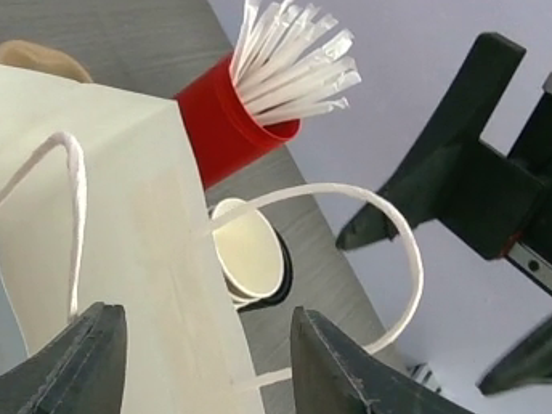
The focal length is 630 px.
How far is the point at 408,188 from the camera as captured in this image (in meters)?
0.311

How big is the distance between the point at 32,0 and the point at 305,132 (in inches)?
17.40

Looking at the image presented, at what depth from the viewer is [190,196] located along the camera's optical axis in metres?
0.313

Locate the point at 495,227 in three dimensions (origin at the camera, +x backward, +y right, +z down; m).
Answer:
(-0.324, 0.109, 0.010)

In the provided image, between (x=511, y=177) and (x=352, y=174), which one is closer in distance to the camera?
(x=511, y=177)

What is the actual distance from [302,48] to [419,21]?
26.4 cm

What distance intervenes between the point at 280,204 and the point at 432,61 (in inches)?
10.71

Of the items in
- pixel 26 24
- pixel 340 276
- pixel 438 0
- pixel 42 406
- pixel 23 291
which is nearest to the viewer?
pixel 42 406

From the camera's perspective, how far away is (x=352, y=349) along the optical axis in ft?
0.367

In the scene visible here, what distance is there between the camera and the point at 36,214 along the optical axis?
13.46 inches

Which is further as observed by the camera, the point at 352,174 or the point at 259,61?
the point at 352,174

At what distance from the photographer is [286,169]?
908 millimetres

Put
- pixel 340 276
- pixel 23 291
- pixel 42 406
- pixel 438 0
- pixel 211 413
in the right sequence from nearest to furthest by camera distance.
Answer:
pixel 42 406 → pixel 211 413 → pixel 23 291 → pixel 438 0 → pixel 340 276

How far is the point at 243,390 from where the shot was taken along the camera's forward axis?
0.289 metres

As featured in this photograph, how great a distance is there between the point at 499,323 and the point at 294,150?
388 millimetres

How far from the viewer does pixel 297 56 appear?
65.2cm

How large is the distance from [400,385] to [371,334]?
833 mm

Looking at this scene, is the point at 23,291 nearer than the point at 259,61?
Yes

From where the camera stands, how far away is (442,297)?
939 mm

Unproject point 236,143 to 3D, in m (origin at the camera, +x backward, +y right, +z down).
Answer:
(-0.621, -0.039, -0.062)

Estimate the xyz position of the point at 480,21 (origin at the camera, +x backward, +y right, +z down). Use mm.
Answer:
(-812, 251, -228)

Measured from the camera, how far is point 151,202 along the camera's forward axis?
0.323 metres
